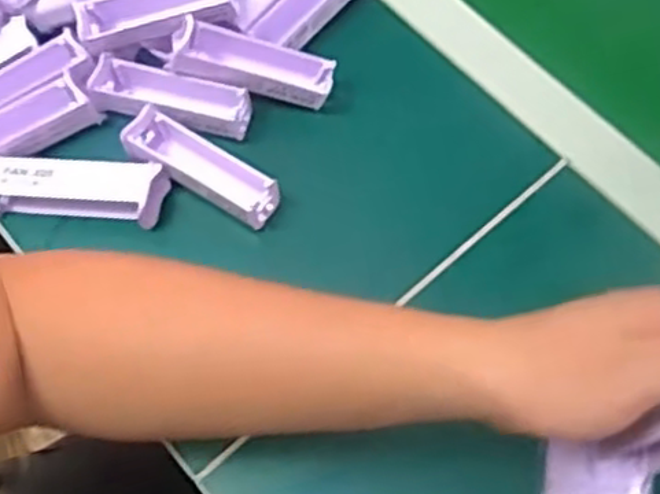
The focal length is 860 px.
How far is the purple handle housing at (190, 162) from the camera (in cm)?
53.4
